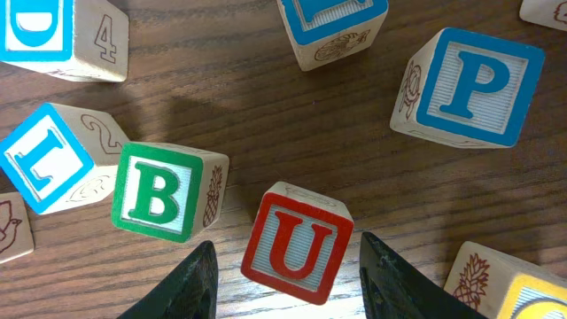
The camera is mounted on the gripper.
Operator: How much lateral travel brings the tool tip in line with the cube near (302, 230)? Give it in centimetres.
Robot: right: 0.7 cm
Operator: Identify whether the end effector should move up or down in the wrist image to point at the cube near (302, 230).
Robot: up
